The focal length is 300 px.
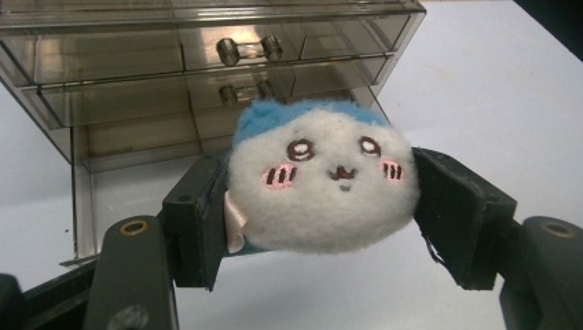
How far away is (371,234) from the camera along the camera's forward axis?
7.6 centimetres

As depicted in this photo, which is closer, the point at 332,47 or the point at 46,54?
the point at 46,54

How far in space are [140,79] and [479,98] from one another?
0.337 meters

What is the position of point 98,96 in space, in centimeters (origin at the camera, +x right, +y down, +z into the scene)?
(-10.6, -3.7, 16.2)

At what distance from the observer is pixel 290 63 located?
192mm

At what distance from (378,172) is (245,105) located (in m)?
0.140

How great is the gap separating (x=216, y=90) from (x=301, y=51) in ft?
0.193

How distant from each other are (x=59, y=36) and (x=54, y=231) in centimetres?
11.5

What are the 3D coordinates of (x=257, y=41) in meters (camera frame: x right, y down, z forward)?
(-0.019, -0.070, 0.169)

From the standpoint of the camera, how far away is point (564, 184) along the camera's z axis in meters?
0.283

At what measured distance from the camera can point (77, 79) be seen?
150 mm

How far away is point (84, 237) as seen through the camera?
16.3cm

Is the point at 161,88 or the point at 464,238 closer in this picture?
the point at 464,238

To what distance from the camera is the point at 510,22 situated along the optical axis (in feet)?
1.460

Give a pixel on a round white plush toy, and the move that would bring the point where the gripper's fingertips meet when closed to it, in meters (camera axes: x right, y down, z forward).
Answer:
[323,182], offset (-0.002, 0.002, -0.038)

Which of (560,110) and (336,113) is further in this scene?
(560,110)

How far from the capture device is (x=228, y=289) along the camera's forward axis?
0.588 feet

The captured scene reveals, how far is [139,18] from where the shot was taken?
0.138m
